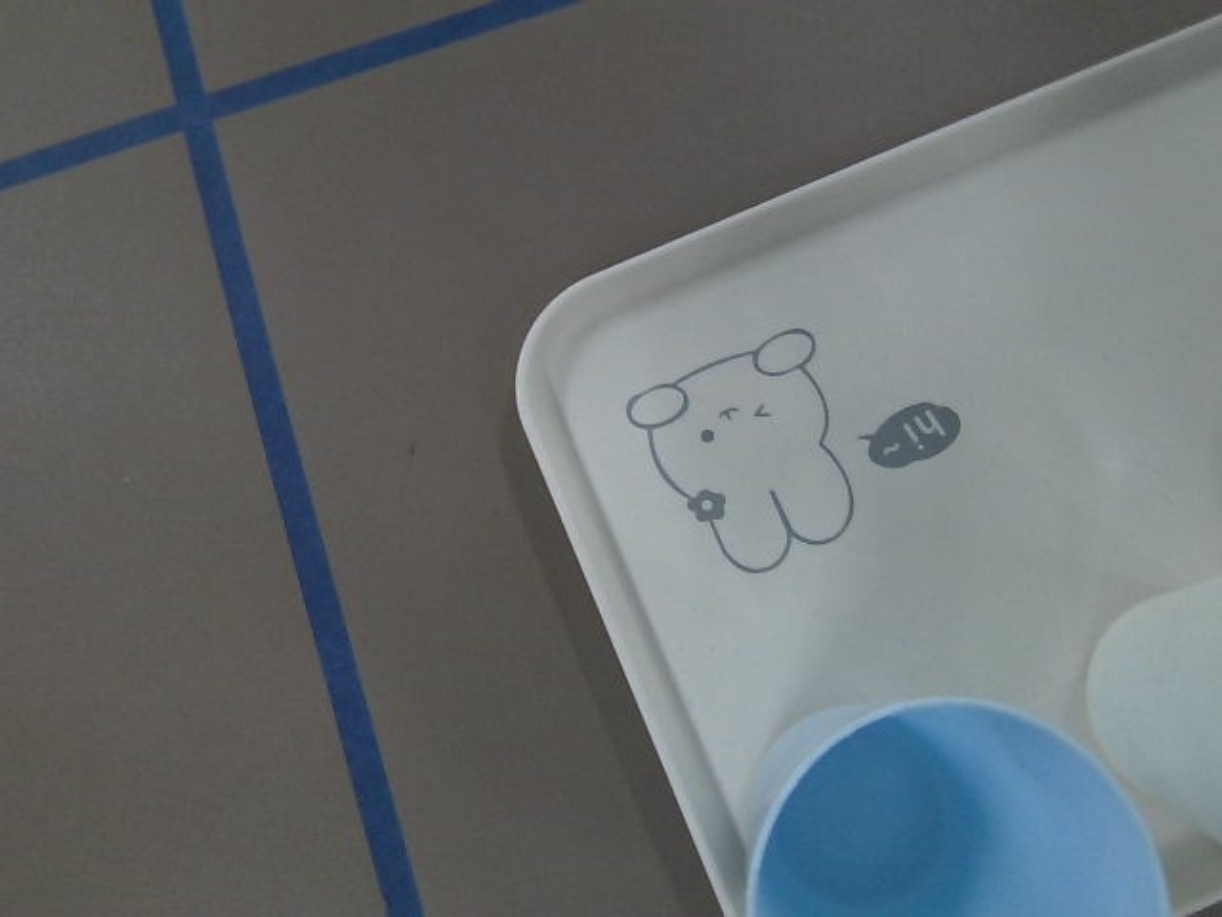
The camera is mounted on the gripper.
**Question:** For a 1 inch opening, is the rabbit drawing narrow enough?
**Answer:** No.

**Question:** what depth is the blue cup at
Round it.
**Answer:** ~9 inches.

